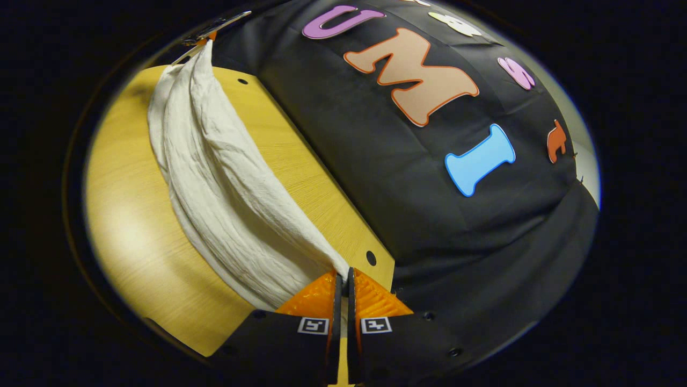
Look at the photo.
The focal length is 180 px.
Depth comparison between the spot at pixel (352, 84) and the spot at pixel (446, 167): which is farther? The spot at pixel (446, 167) is deeper.
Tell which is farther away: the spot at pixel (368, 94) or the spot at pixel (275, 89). That would be the spot at pixel (275, 89).
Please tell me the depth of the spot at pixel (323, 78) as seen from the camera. 0.378 metres or so.
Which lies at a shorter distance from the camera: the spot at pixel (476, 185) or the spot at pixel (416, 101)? The closer one is the spot at pixel (416, 101).
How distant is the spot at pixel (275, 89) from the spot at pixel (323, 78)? 0.223 metres
